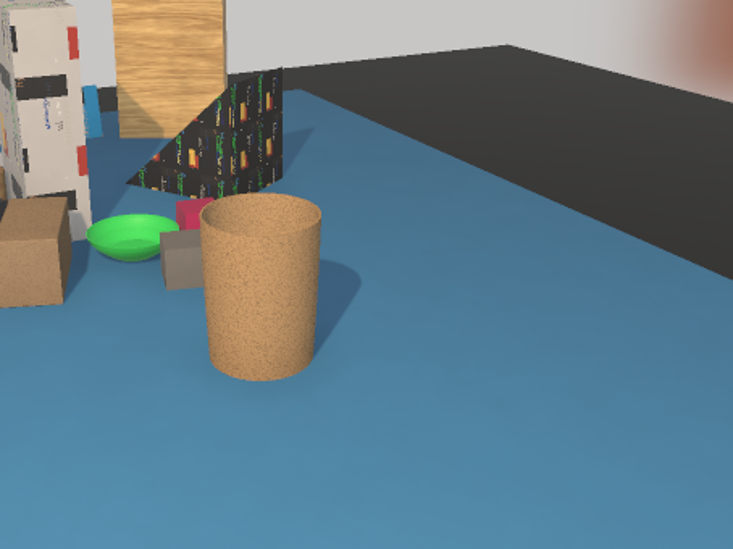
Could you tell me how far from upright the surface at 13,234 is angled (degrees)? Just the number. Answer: 88
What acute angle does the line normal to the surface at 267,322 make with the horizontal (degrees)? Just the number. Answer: 2
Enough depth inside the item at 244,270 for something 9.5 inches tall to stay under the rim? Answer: no
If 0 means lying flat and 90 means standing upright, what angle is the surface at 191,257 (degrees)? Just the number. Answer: 89
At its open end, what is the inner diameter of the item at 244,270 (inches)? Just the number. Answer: 3.6
